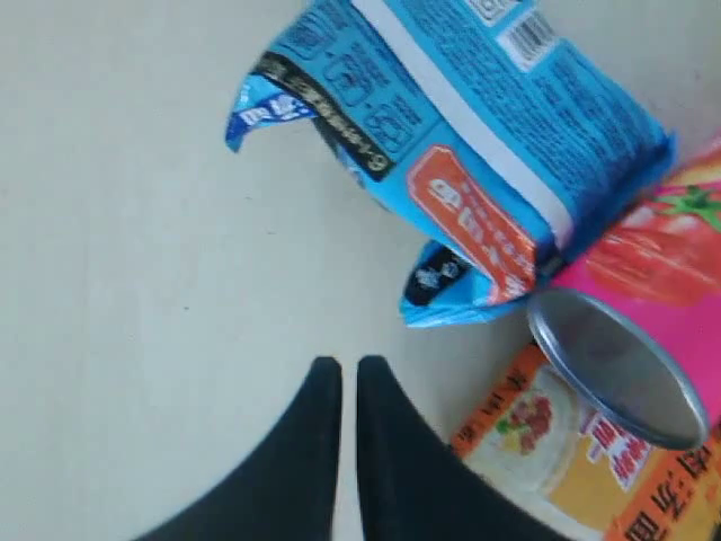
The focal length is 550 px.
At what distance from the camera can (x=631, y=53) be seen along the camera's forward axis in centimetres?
27.6

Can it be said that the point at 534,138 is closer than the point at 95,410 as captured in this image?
Yes

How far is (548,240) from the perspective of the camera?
0.205 m

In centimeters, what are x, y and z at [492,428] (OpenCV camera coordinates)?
(5.6, 7.7, 23.4)

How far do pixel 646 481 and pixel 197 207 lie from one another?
0.716 ft

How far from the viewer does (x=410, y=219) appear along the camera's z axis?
0.608ft

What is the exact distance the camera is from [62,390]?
0.243 m

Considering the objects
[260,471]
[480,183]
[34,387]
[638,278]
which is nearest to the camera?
[260,471]

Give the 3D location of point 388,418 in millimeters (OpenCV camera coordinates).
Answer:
(5, 28, 89)

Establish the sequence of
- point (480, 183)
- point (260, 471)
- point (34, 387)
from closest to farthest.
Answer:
point (260, 471), point (480, 183), point (34, 387)

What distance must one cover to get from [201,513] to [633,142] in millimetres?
215

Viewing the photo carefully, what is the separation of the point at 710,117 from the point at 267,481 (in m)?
0.298

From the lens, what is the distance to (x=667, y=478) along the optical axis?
0.225 metres

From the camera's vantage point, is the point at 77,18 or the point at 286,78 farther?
the point at 77,18

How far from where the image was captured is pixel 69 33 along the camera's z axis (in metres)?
0.241

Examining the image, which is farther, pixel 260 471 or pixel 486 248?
pixel 486 248

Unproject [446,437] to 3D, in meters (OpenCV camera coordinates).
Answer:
(0.042, 0.091, 0.264)

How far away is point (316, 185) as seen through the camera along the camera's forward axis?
25.5 centimetres

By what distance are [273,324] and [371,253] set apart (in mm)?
56

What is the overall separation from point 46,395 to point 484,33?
0.769 ft

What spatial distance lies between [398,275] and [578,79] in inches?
4.40

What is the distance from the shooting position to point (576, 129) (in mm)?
213

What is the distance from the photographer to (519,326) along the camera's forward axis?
268mm
